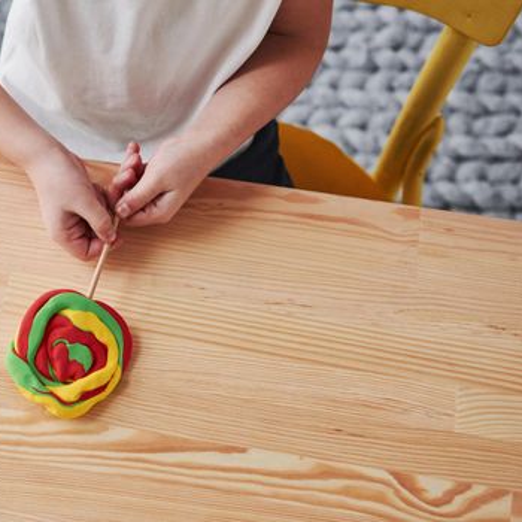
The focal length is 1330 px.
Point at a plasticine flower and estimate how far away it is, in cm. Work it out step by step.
Pixel: (69, 352)
Edges: (39, 403), (99, 302)
Size in the image = sqrt((99 - 39)^2 + (403 - 302)^2) = 117 px
Real size: about 8.9 cm
Distance = focal length * real size / size in the image = 1330 * 8.9 / 117 = 101.2 cm
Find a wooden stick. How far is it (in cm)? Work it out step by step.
Pixel: (100, 264)
Edges: (88, 297), (117, 217)
Size in the image = sqrt((117 - 88)^2 + (297 - 217)^2) = 85 px
Real size: about 6.6 cm
Distance = focal length * real size / size in the image = 1330 * 6.6 / 85 = 103.3 cm
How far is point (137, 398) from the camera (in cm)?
101.0
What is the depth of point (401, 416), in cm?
100.8
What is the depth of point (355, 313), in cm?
103.7
